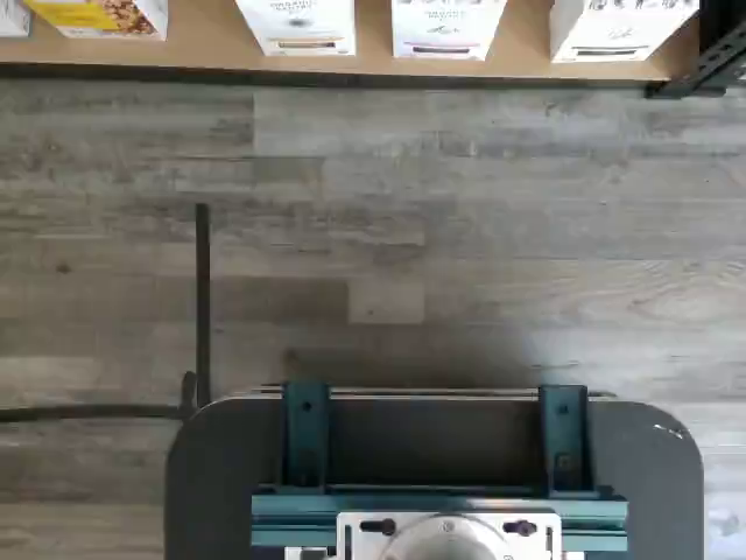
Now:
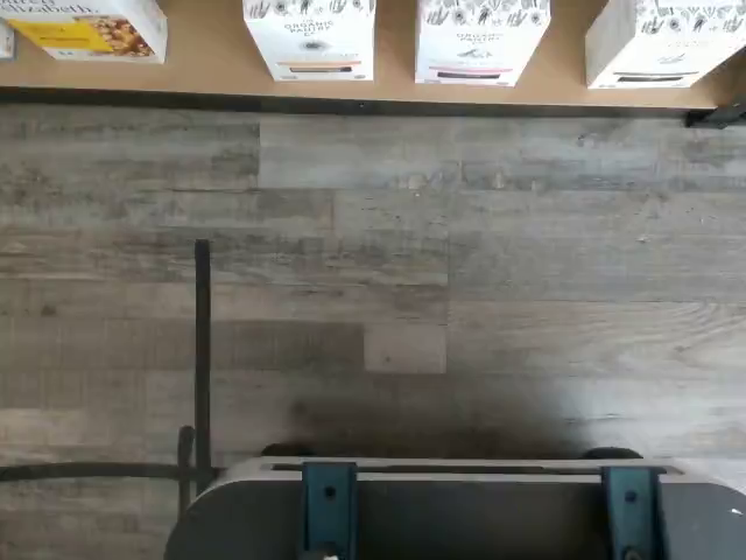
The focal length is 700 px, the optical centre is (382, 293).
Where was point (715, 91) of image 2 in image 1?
[669, 64]
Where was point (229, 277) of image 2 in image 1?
[226, 237]
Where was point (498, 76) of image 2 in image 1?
[467, 51]
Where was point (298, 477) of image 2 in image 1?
[280, 397]
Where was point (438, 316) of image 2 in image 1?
[417, 273]
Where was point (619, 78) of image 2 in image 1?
[578, 52]
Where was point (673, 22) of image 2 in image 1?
[616, 0]
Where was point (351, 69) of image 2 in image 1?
[334, 44]
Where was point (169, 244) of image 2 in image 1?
[172, 207]
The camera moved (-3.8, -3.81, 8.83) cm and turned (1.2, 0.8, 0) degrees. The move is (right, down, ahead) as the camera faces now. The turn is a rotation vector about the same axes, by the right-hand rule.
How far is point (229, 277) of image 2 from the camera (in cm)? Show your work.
In image 1: (226, 237)
Lens distortion: small
With the camera's turn undone = (226, 237) rotated by (-1.2, -0.8, 0) degrees = (216, 252)
Shift in y = 252 − 277 = -25 px
Pixels from centre = 252 − 293 = -41 px
Depth = (focal length × move down − pixels from centre × move ahead) / shift = (700 × (-3.81) − (-41) × 8.83) / (-25) = (-2667 − (-362.03)) / (-25) = -2304.97 / (-25) = 92.2 cm
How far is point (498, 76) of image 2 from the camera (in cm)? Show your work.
In image 1: (467, 51)
Lens distortion: small
With the camera's turn undone = (467, 51) rotated by (-1.2, -0.8, 0) degrees = (457, 68)
Shift in x = 457 − 498 = -41 px
Pixels from centre = 457 − 382 = 75 px
Depth = (focal length × move right − pixels from centre × move ahead) / shift = (700 × (-3.8) − 75 × 8.83) / (-41) = (-2660 − 662.25) / (-41) = -3322.25 / (-41) = 81.0 cm
